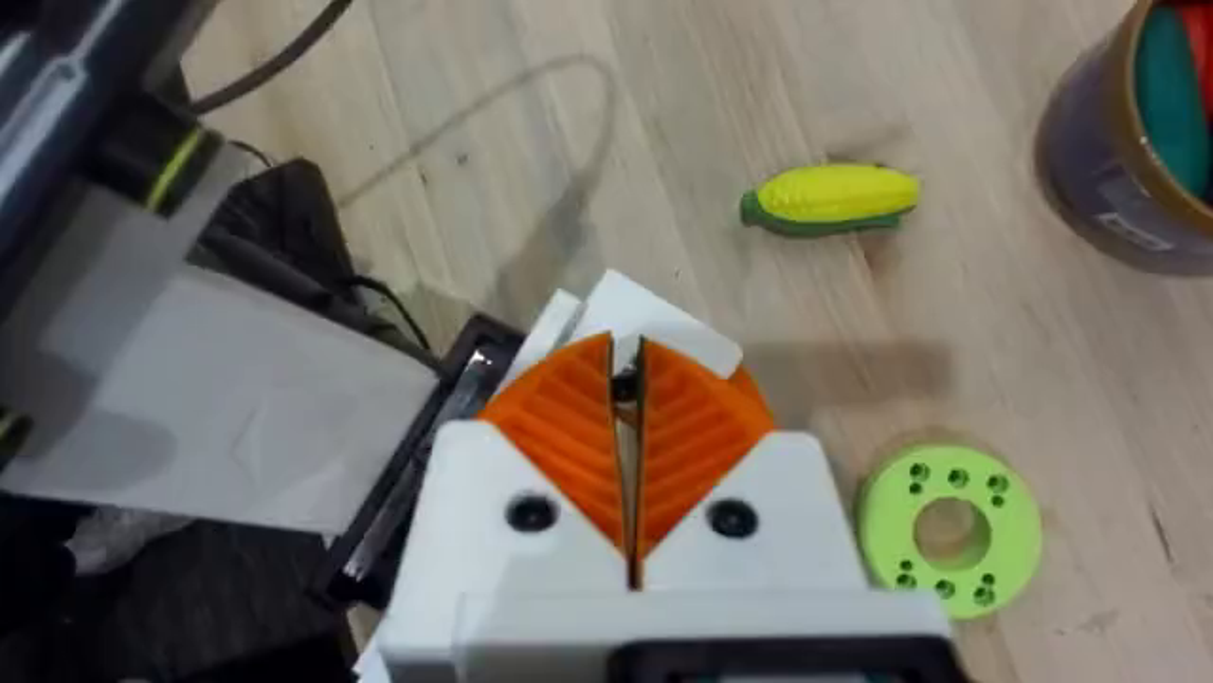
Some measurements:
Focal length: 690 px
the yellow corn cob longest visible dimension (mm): 89
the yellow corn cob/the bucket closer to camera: bucket
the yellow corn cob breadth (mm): 36
